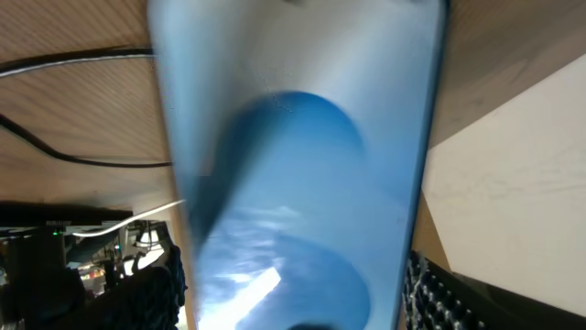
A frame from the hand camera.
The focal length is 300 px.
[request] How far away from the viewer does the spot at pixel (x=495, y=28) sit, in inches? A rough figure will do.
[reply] ~9 in
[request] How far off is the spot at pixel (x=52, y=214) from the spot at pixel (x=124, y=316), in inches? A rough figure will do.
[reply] ~20 in
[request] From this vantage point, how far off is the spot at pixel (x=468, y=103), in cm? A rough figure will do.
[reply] ~43 cm
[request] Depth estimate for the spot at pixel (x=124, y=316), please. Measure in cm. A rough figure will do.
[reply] ~7 cm
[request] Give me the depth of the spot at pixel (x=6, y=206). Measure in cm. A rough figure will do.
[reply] ~38 cm
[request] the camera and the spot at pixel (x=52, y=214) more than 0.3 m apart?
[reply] yes
